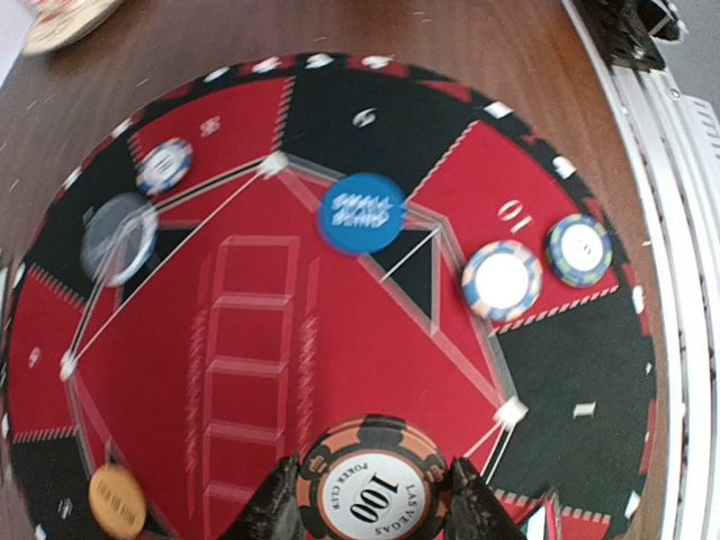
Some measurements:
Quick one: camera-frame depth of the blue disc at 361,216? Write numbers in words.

Twenty-one centimetres.

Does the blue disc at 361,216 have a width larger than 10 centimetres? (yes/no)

No.

